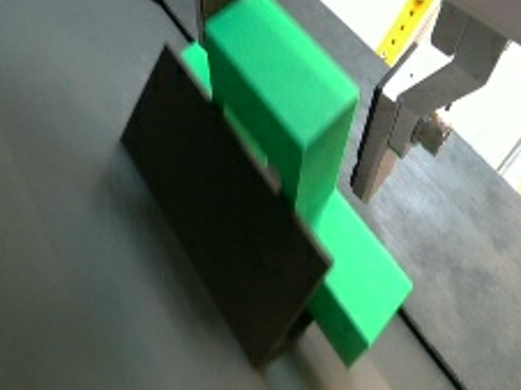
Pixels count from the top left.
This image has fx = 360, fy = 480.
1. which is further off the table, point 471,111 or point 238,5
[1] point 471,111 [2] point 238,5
1
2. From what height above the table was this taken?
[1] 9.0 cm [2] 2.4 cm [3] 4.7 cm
1
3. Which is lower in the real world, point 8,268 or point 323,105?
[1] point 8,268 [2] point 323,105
1
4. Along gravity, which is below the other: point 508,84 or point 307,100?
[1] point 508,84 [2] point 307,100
2
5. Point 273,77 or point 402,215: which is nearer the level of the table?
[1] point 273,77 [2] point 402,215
2
